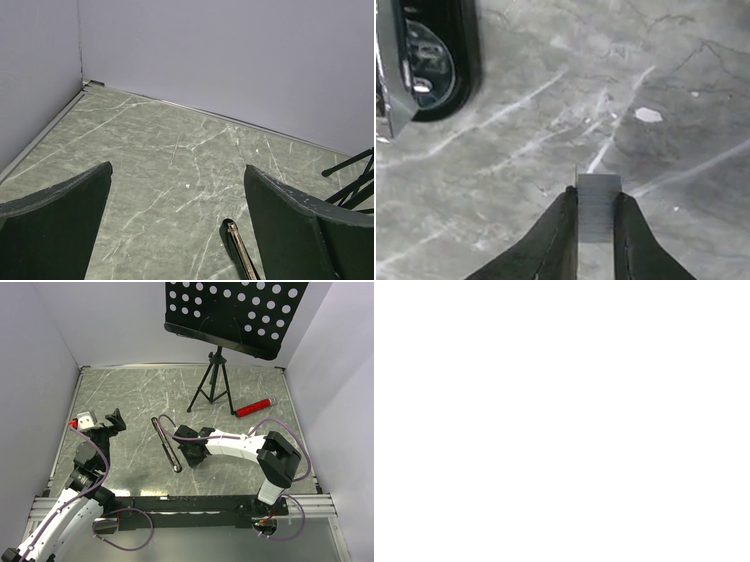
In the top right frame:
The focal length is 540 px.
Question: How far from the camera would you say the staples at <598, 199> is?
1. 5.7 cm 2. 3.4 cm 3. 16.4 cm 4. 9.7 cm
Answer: 3.

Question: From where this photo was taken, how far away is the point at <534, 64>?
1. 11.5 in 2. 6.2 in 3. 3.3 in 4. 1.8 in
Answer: 2.

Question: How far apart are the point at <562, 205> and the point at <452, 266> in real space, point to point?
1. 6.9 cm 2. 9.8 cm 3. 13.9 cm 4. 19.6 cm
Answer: 2.

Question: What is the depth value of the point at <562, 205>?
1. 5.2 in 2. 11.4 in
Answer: 1.

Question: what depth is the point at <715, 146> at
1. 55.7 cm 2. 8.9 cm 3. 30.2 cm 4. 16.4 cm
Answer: 4.

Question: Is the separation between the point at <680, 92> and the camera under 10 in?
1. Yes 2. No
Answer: 1.

